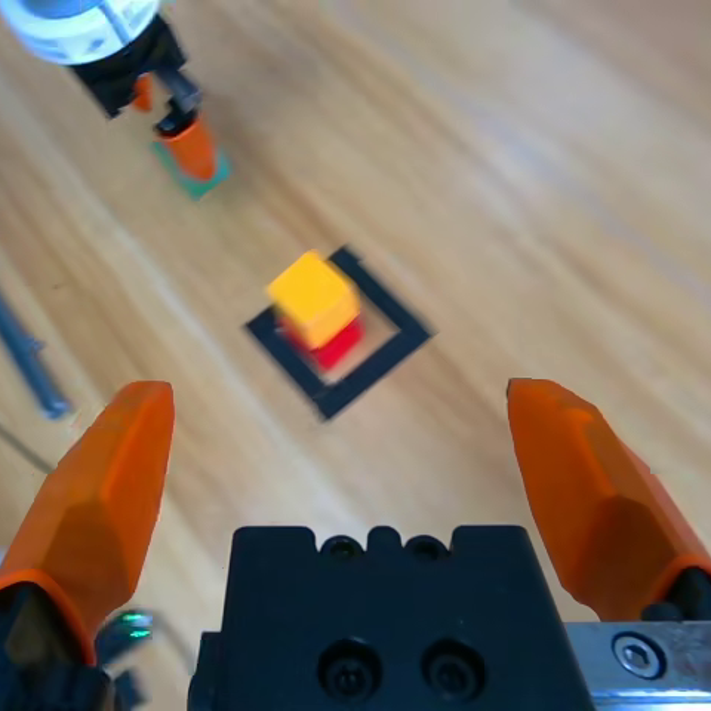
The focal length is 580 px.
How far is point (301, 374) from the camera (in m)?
0.425
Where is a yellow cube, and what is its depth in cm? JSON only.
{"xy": [313, 295], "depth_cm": 35.4}
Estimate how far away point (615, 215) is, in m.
0.425
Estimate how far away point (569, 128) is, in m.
0.454
